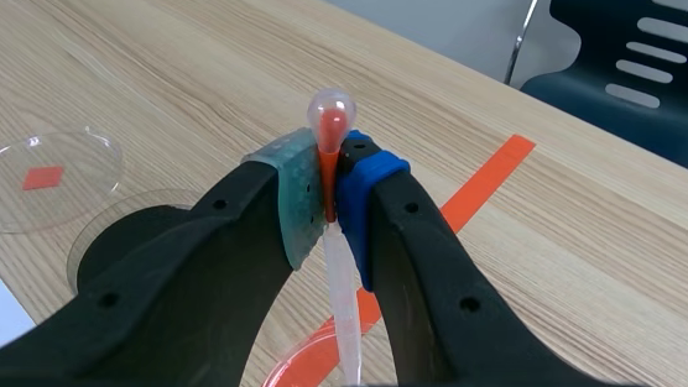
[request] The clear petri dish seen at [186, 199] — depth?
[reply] 0.316 m or so.
